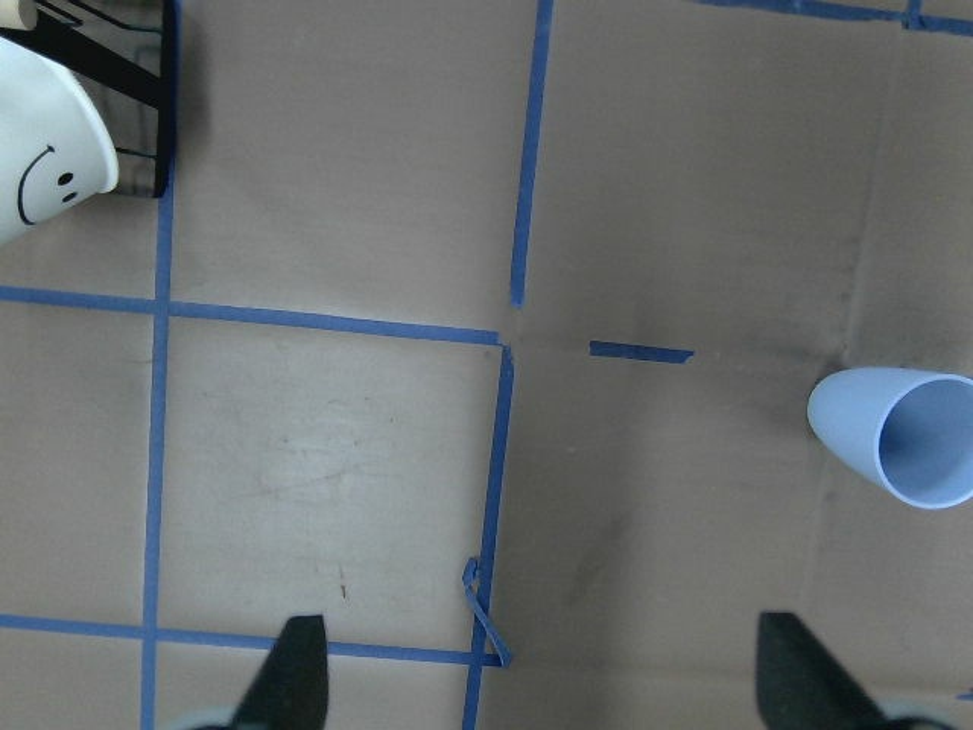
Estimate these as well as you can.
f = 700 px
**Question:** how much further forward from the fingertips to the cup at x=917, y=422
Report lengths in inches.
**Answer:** 12.1 inches.

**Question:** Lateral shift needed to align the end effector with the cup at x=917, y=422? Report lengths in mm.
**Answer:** Right: 272 millimetres.

